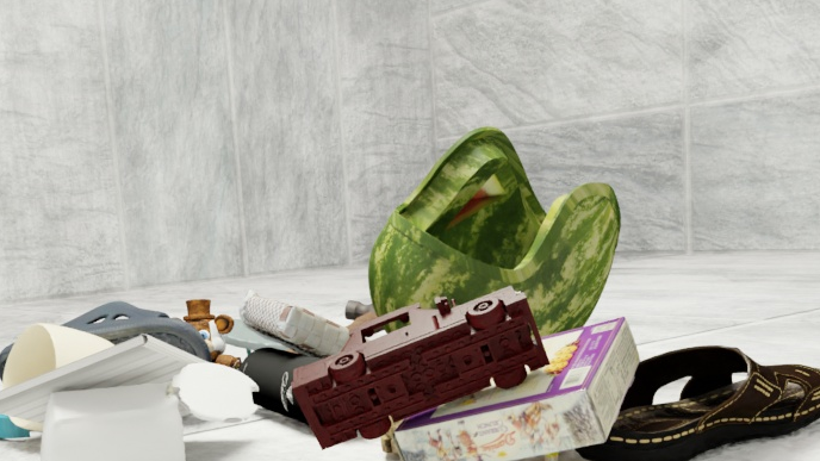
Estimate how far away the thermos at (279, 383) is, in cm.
100.8
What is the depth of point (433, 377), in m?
0.741
